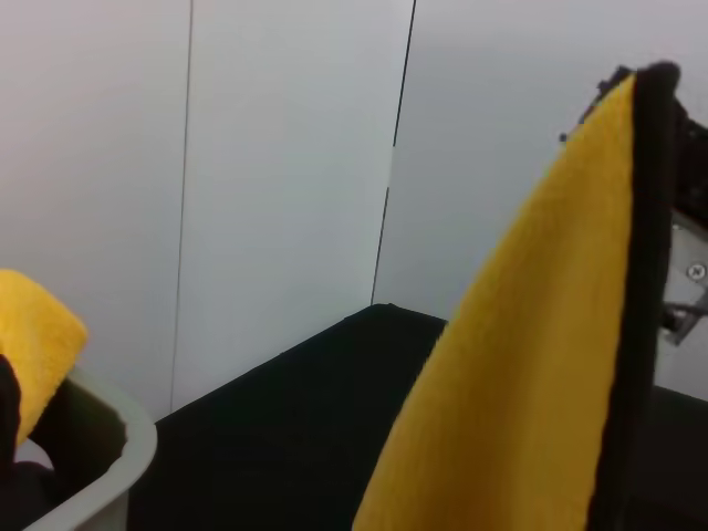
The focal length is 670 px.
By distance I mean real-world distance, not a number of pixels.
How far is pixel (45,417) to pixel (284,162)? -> 45.5 cm
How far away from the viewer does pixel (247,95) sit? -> 60.9 cm
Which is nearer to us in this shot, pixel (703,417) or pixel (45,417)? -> pixel (45,417)
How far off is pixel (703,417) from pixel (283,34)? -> 58.0 cm
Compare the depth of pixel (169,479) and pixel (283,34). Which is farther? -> pixel (283,34)
